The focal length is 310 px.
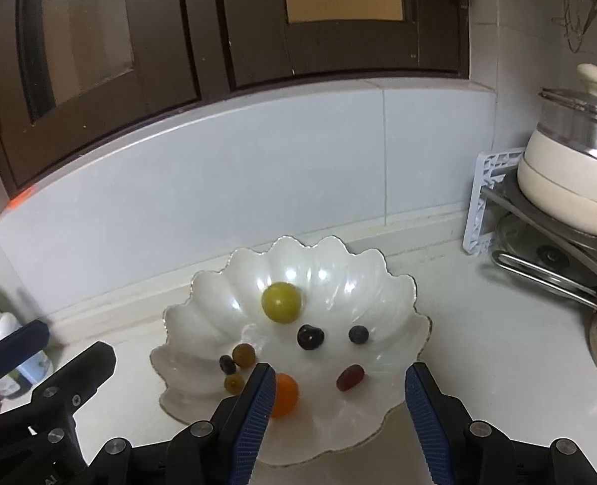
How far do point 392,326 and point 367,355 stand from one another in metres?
0.041

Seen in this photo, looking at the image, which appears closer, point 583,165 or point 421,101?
point 583,165

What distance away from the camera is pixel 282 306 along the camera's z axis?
35.7 cm

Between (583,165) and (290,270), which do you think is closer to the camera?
(583,165)

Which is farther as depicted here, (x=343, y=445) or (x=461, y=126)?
(x=461, y=126)

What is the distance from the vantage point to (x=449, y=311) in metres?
0.349

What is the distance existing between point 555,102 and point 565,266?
24.4 centimetres

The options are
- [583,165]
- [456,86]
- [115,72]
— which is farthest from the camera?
[456,86]

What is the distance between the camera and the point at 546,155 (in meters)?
0.253

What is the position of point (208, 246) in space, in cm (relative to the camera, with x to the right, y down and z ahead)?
(-12.2, 0.3, 40.7)

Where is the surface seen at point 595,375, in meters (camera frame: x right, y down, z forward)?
(0.351, 0.145, 0.212)

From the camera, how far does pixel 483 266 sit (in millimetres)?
404

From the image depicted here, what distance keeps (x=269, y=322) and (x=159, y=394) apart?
0.170m

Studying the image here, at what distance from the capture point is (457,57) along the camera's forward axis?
1.237ft

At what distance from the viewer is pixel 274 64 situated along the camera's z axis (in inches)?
14.04

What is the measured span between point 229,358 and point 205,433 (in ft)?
0.854

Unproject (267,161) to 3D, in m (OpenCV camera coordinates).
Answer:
(-0.038, -0.098, 0.363)

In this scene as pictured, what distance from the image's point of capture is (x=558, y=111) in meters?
0.223

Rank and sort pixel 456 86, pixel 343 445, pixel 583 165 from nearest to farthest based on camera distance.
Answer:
pixel 343 445
pixel 583 165
pixel 456 86

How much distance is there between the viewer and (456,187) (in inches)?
16.89

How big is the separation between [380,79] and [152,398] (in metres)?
0.502

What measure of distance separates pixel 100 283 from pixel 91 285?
17mm

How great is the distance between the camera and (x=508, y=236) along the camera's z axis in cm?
37.2
